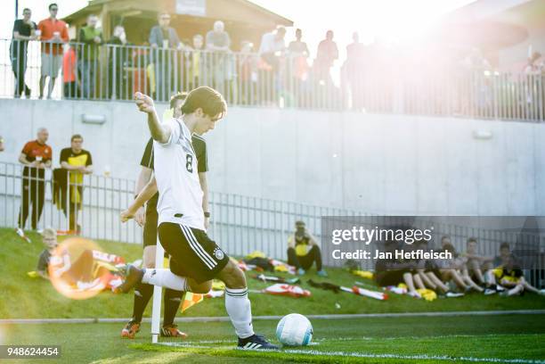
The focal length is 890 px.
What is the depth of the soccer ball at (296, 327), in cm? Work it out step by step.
Edge pixels: (275, 331), (313, 331)
Actual span ~ 34.0 cm
Span in the image = 313 - 275 = 38 px
Distance from the camera = focal length * actual span / span in the image = 890 * 34.0 / 38 = 796.3 cm
